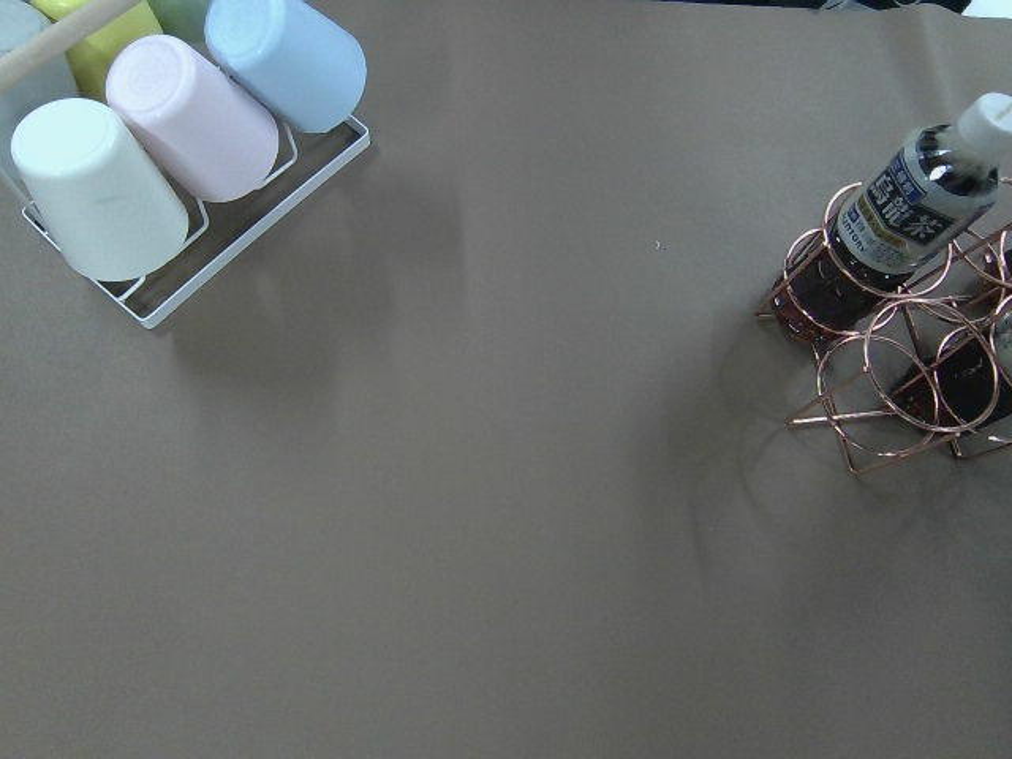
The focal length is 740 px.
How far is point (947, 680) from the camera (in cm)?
48.5
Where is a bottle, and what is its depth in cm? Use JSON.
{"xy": [936, 185], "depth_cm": 40.2}
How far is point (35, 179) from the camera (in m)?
0.38
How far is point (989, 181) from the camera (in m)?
0.40
